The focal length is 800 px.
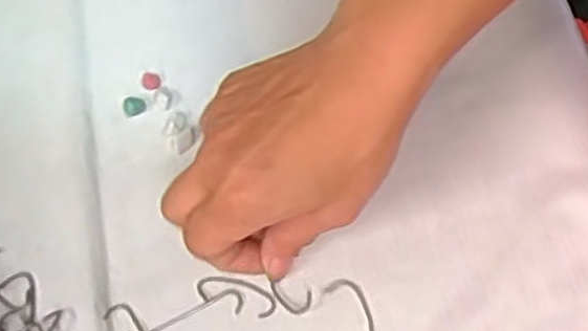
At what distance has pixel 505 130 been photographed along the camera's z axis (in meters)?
0.39

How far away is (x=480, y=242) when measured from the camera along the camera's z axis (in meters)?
0.36

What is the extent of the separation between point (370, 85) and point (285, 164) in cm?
4.4

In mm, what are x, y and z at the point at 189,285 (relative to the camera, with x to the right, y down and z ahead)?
(-46, 54, 373)

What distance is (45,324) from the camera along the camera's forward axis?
1.210 ft

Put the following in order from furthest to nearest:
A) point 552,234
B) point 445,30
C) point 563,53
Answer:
1. point 563,53
2. point 552,234
3. point 445,30

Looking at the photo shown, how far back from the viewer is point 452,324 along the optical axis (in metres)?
0.35

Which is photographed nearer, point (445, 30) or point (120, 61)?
point (445, 30)

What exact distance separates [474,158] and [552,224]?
0.05 m

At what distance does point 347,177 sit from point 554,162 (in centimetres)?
12.7

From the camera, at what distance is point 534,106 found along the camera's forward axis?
1.291 ft

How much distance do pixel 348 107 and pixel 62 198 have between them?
0.536 feet

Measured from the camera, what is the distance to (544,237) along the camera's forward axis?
361 millimetres

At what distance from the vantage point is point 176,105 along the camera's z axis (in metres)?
0.41

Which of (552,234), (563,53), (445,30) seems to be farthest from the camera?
(563,53)

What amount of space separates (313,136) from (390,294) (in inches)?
3.80

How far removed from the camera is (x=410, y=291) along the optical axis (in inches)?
14.16

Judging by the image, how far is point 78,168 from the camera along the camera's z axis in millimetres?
401

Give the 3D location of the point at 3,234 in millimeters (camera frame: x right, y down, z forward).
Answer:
(-131, 31, 393)

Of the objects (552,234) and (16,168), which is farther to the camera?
(16,168)

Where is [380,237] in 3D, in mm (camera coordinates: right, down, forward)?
(41, 33, 374)

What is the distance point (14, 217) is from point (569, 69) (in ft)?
0.91
